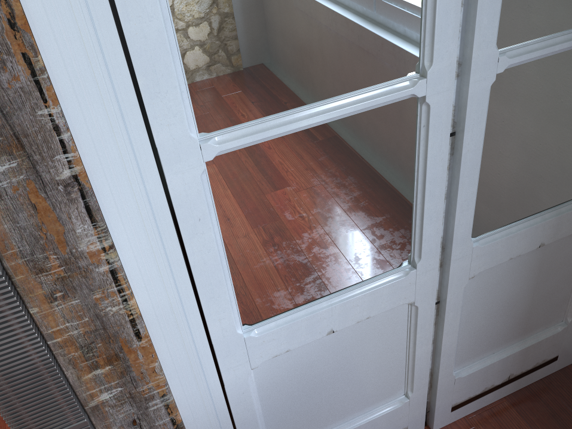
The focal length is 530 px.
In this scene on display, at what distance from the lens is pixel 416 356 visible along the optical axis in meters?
1.37

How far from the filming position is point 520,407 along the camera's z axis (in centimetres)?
168

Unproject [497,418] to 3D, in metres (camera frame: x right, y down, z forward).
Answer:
(0.64, 0.62, 1.66)

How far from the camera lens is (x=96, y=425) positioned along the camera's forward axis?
1033mm

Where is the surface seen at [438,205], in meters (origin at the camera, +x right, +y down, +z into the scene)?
(0.31, -0.02, 1.08)

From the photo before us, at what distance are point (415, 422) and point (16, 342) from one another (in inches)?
44.9

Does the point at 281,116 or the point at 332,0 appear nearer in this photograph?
the point at 332,0

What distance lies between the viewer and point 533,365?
166cm

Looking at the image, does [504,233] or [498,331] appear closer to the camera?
[504,233]

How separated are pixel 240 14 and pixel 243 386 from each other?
30.7 inches

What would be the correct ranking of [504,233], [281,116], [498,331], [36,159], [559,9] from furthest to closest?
[498,331], [504,233], [559,9], [281,116], [36,159]

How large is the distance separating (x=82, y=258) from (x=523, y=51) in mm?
836

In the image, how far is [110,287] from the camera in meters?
0.86

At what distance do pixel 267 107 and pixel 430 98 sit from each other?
0.30m

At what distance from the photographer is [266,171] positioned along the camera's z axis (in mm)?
881

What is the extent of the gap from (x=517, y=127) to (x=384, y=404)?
2.70ft

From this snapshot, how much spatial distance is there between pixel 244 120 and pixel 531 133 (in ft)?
2.08

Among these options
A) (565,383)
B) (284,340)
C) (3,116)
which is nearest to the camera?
(3,116)

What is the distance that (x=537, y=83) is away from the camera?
1.01 m

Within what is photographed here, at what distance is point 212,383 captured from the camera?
1.11 meters

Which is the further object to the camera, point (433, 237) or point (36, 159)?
point (433, 237)

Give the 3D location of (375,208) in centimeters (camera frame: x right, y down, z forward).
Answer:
(17, -1, 103)

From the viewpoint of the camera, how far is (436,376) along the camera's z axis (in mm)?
1486
